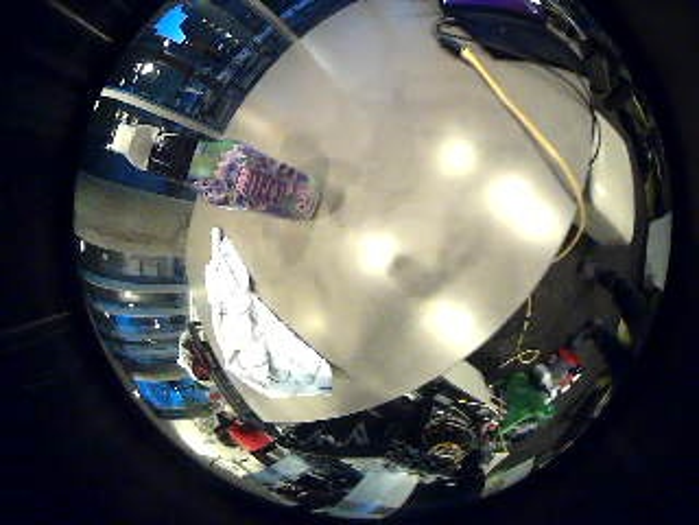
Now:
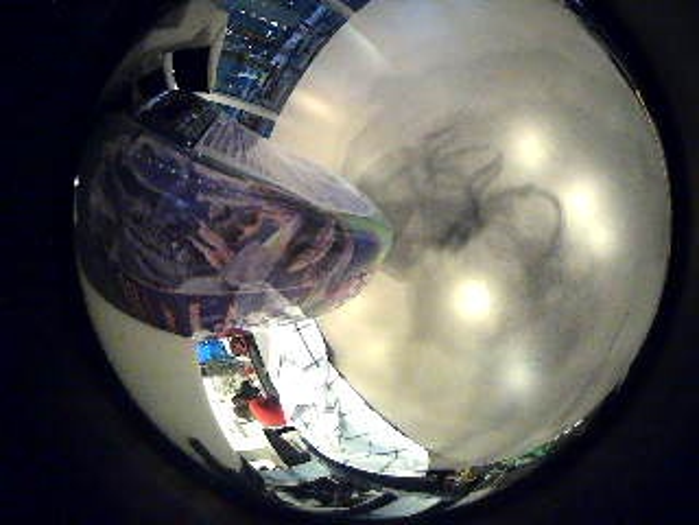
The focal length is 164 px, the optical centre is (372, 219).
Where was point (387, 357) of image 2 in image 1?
[278, 259]
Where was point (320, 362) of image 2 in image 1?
[245, 289]
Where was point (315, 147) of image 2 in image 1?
hidden
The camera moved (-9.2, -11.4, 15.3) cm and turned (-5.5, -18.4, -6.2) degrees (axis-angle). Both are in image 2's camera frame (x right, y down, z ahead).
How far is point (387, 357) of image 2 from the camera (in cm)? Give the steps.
Match in image 1: (278, 259)
Lens distortion: too large to triangulate
Depth ≈ 13.7 cm
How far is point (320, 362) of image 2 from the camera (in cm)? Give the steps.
Match in image 1: (245, 289)
Lens distortion: too large to triangulate
Depth ≈ 17.6 cm
